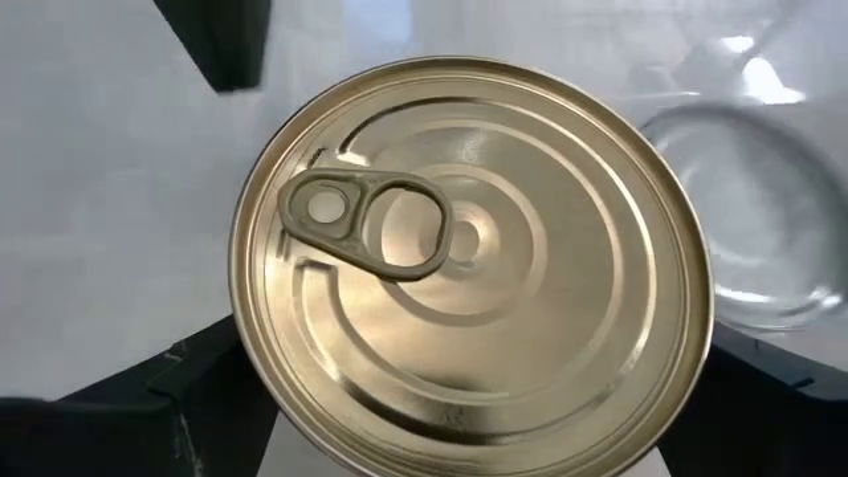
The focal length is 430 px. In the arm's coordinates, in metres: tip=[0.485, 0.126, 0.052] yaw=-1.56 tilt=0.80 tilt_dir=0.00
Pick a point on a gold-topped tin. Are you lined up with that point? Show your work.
Gold-topped tin: pixel (471, 266)
Spot straight below the gripper: (462, 310)
Error right in the image ≈ -0.001 m
Error up in the image ≈ 0.002 m
Image right, in the arm's axes = (cos(yaw), sin(yaw)) = (cos(-1.56), sin(-1.56)) = (0.011, -1.000)
Image up, in the arm's axes = (-sin(yaw), cos(yaw)) = (1.000, 0.011)
Move = error right × image right + error up × image up = -0.001 × (0.011, -1.000) + 0.002 × (1.000, 0.011) = (0.002, 0.001) m
New position = tip + move = (0.485, 0.126) + (0.002, 0.001) = (0.487, 0.127) m
Length of the move = √(0.002² + 0.001²) = 0.002 m
Lined up (within 0.02 m)? 0.002 < 0.02, so yes
